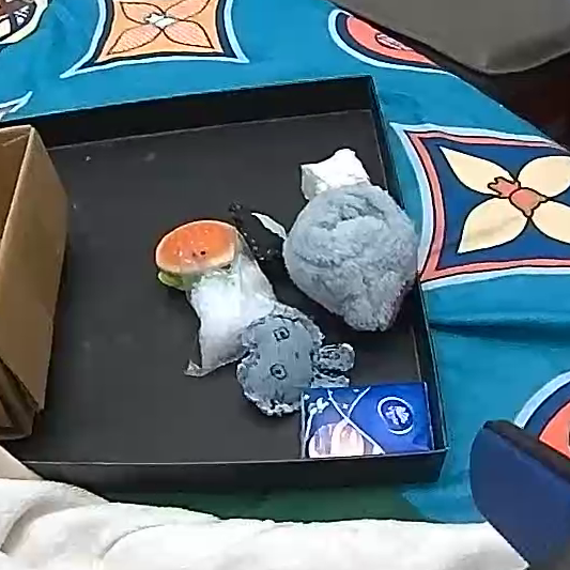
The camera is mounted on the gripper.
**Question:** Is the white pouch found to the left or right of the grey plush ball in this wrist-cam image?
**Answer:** left

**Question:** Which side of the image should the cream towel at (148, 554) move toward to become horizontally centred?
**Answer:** right

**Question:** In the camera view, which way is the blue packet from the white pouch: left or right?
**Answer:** right

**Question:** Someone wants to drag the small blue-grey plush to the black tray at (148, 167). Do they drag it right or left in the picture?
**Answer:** left

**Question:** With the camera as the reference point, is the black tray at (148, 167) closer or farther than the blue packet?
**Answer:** farther

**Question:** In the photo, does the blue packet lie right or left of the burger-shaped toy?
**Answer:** right

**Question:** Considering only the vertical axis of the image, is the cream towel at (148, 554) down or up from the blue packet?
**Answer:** down

